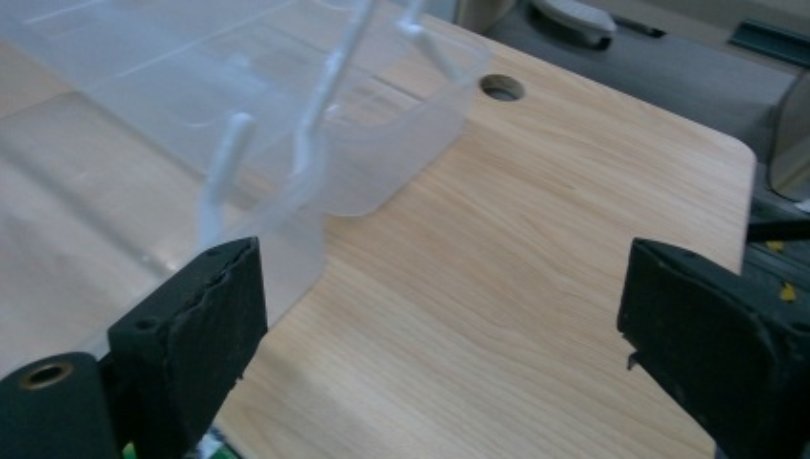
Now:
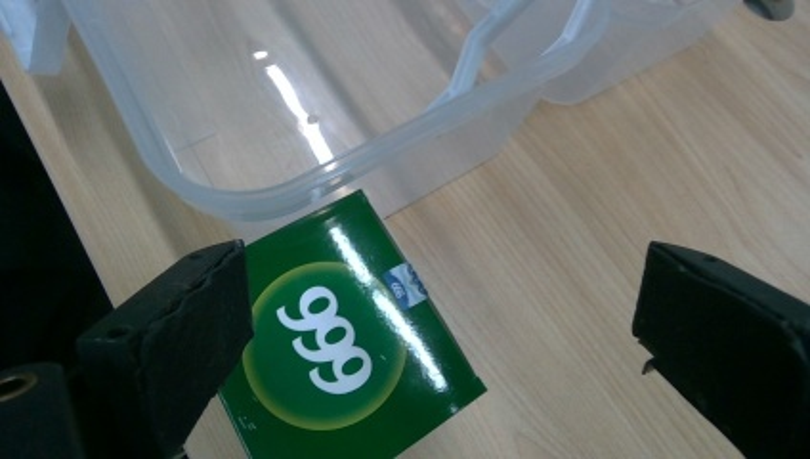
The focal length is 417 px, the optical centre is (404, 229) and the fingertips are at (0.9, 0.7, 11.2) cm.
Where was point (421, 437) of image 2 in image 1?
out of view
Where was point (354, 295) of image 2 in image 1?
out of view
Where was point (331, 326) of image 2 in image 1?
out of view
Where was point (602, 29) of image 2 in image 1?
[323, 157]
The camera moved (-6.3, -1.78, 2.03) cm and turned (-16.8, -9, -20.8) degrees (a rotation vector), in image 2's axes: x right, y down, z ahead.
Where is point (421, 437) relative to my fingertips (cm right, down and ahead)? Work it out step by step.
In image 1: out of view, so can't triangulate
Depth by eye ≈ 13.2 cm
Right of the camera = (x - centre x) · depth / focal length = (421 - 404) · 13.2 / 417 = 0.5 cm
Down from the camera = (y - centre y) · depth / focal length = (437 - 229) · 13.2 / 417 = 6.6 cm
Offset = (right, down, depth) - fingertips = (0.5, 6.6, 13.2) - (0.9, 0.7, 11.2) = (-0.4, 5.9, 2.0) cm
Between the fingers? no
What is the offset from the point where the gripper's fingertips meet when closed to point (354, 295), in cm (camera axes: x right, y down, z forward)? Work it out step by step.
In image 1: out of view, so can't triangulate
Depth by eye ≈ 14.4 cm
Right of the camera = (x - centre x) · depth / focal length = (354 - 404) · 14.4 / 417 = -1.7 cm
Down from the camera = (y - centre y) · depth / focal length = (295 - 229) · 14.4 / 417 = 2.3 cm
Offset = (right, down, depth) - fingertips = (-1.7, 2.3, 14.4) - (0.9, 0.7, 11.2) = (-2.6, 1.6, 3.2) cm
Between the fingers? no
